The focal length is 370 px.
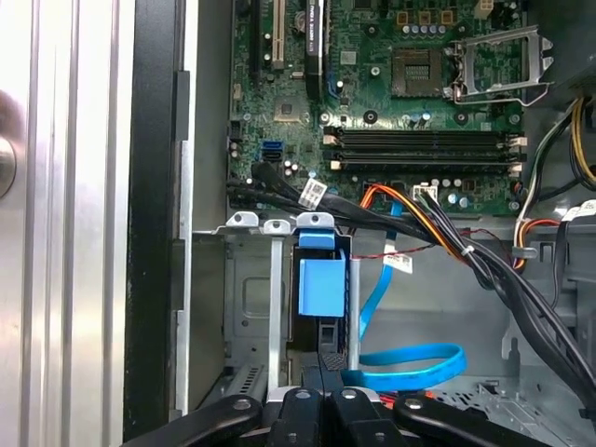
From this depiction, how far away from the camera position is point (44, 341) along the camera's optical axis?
34.6cm

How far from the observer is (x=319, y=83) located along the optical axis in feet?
0.856

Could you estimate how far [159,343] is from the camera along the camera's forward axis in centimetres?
15.9

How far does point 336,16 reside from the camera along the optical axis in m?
0.316

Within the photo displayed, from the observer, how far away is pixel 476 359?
0.319m

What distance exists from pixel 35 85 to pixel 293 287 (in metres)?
0.348

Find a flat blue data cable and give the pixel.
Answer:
(410, 380)

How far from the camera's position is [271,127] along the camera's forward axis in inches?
12.43

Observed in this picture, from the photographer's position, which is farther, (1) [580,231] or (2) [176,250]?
(1) [580,231]

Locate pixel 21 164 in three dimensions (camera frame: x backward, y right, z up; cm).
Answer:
(-35.1, -26.3, 6.1)

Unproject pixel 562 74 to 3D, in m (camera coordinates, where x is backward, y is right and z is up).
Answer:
(-0.265, 0.193, 0.111)

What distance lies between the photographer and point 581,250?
0.755 feet

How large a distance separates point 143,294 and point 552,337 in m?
0.225

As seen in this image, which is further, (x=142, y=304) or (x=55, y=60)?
(x=55, y=60)

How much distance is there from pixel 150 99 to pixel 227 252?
0.616 feet

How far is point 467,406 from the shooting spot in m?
0.284

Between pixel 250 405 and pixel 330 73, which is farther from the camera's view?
pixel 330 73

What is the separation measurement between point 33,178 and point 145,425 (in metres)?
0.298
